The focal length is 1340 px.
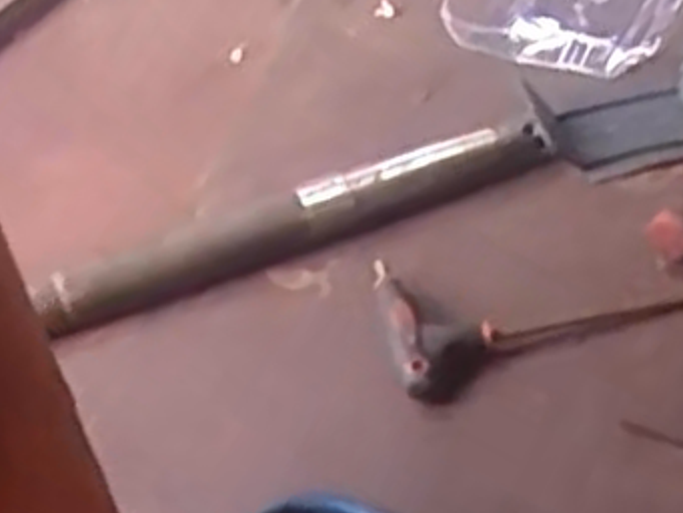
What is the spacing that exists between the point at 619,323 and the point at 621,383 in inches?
1.30

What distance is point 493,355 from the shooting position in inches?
21.26

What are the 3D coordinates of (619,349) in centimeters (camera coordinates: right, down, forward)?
(11.4, 3.8, 53.5)

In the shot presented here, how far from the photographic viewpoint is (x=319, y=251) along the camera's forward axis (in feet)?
1.99

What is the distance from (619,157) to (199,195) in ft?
0.66

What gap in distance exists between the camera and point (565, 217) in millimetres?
608

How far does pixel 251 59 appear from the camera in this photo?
2.505ft

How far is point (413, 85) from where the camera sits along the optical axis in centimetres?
70.0

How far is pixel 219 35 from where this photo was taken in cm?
79.0

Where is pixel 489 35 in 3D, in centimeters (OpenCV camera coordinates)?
(8.2, -12.0, 73.0)

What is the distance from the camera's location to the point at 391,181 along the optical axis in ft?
2.04

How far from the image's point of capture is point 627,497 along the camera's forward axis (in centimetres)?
48.1

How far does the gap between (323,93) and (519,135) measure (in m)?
0.13

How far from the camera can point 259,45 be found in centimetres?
76.7

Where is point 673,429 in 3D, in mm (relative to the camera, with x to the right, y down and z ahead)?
(127, 66, 498)
